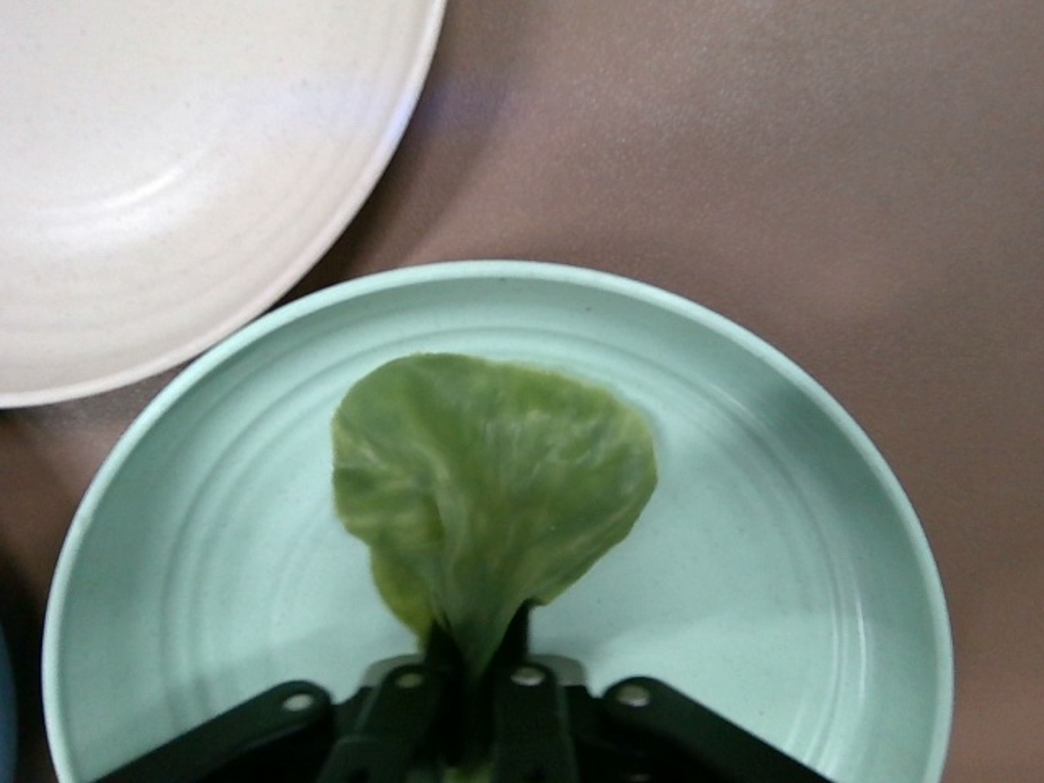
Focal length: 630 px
Q: need width of the lettuce
A: 6.2 cm
Q: From this vantage point, how far off is the lettuce?
A: 13.5 cm
